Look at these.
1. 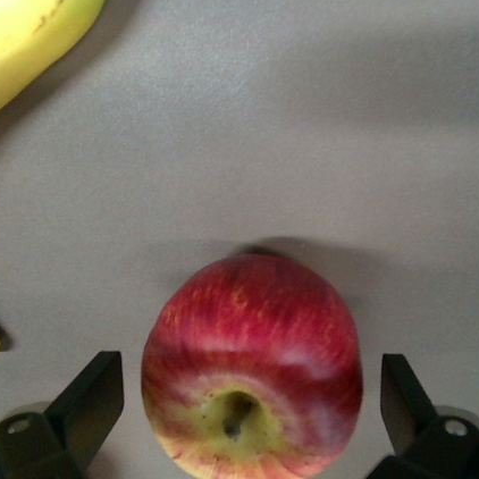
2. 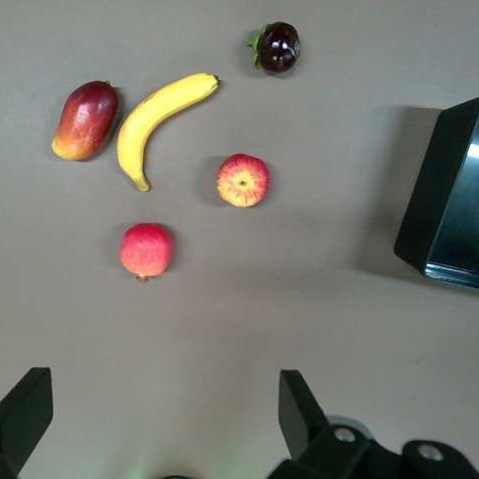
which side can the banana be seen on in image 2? left
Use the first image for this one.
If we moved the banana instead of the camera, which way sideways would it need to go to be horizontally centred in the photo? right
